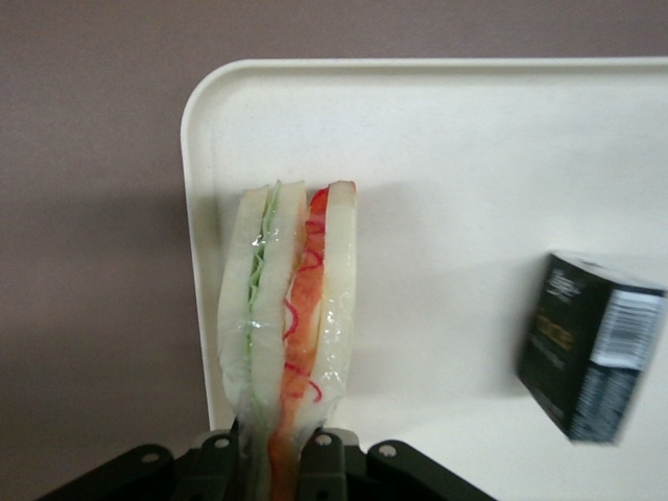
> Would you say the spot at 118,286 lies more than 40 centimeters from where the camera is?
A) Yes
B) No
B
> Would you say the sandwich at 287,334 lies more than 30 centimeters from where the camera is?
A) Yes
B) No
B
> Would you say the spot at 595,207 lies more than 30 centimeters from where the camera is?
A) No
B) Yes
A
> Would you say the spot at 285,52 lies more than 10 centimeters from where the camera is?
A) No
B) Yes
B
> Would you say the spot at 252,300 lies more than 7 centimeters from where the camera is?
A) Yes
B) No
A
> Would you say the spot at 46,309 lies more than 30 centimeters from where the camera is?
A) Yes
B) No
B
